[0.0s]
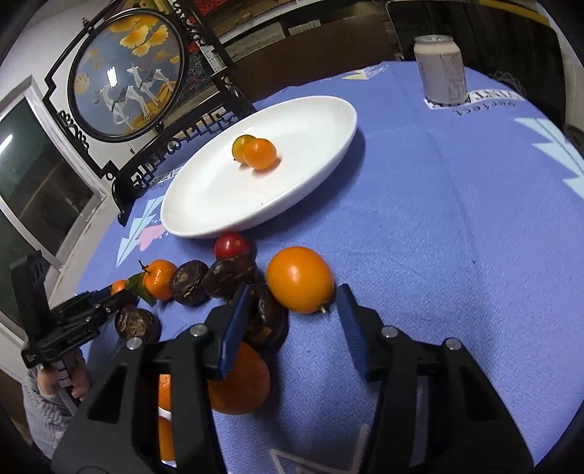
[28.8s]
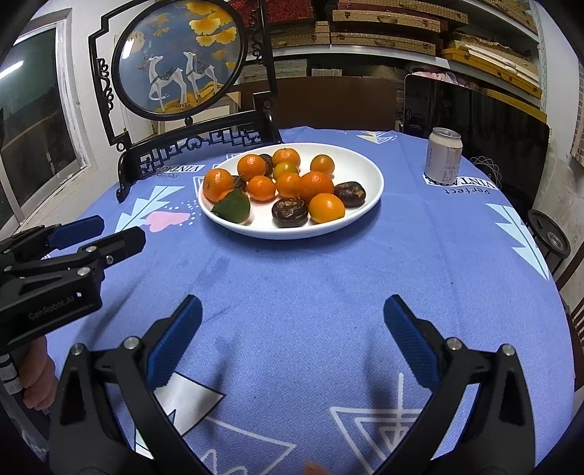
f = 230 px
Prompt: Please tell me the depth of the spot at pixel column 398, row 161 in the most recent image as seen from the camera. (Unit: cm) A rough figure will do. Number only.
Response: 39

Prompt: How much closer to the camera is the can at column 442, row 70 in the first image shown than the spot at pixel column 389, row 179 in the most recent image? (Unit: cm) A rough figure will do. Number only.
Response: 18

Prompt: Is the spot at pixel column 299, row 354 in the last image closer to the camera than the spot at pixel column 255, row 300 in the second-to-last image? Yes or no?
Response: No.

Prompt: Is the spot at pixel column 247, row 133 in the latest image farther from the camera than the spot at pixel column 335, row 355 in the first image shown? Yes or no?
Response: Yes.

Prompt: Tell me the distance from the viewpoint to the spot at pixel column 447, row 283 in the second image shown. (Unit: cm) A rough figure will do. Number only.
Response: 18

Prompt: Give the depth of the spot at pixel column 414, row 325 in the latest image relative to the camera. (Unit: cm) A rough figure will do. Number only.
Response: 8

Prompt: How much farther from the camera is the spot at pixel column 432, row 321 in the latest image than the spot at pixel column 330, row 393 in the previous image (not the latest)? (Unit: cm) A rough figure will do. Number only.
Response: 6

